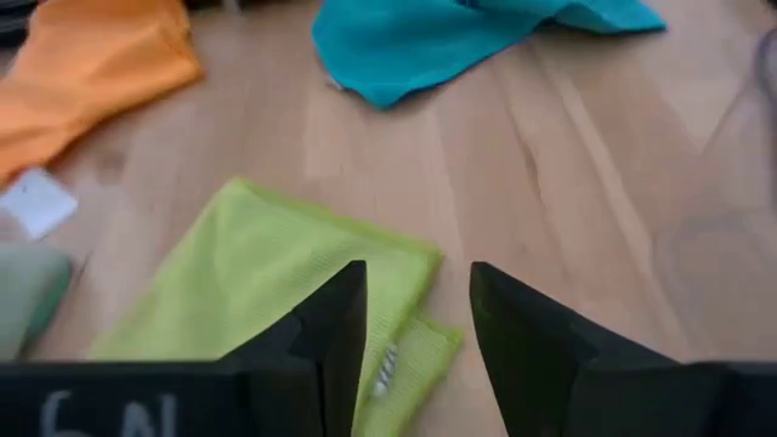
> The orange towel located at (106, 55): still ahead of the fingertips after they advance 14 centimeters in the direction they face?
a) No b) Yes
b)
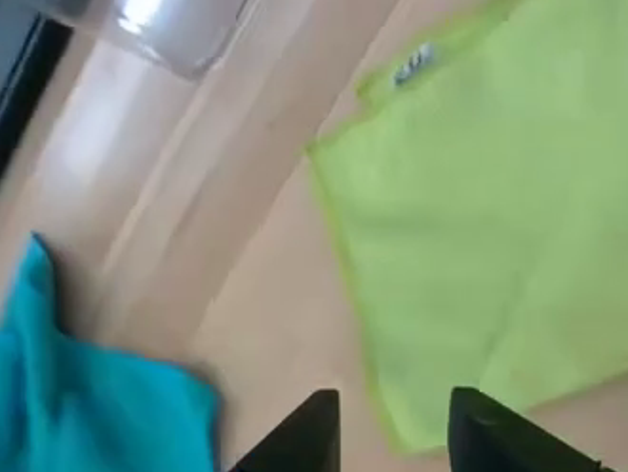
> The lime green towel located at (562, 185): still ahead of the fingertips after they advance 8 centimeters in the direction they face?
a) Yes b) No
a)
